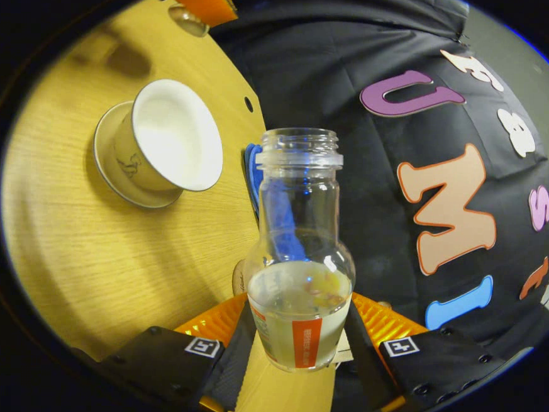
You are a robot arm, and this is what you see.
Question: Which object lies further away from the lens, the spot at (344, 299) or the spot at (444, 258)?
Answer: spot at (444, 258)

Question: Camera-to-spot at (290, 279) range? Report lengths in millimeters.
Answer: 84

Question: Is the gap between the camera and the bottle seen at (299, 250) smaller than 200mm?
Answer: Yes

Question: How far is the bottle seen at (299, 250) to the spot at (454, 257)? Report lengths in millimeters.
Answer: 560

Question: How far is the spot at (454, 257) from where the picture was taken? Report lengths in millimeters.
Answer: 362

